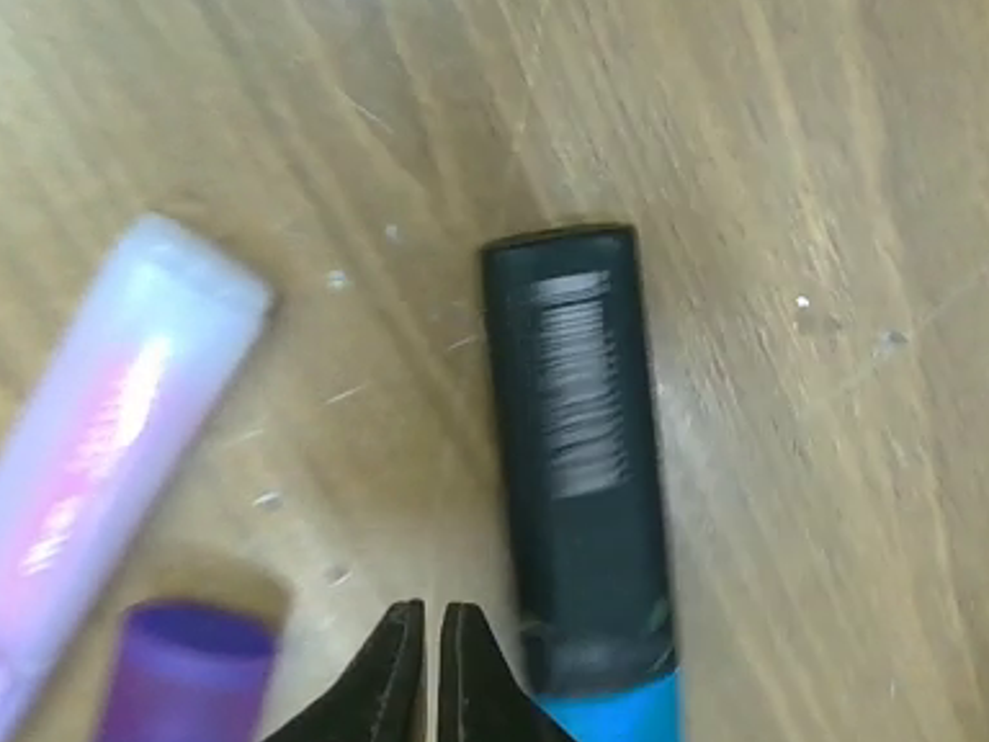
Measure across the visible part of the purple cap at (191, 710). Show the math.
Actual size ≈ 2.4 cm
Endpoints: (111, 689), (253, 727)
Size in pixels = √((253 - 111)² + (727 - 689)²) = 147 px
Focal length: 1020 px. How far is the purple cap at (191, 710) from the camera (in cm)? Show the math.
Depth = focal length · actual size / size in pixels = 1020 · 2.4 / 147 = 16.7 cm
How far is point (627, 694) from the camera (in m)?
0.154
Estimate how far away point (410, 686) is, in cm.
11.0
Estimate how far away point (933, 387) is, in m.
0.165
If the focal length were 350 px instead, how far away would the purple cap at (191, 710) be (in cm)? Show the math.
Depth = focal length · actual size / size in pixels = 350 · 2.4 / 147 = 5.7 cm
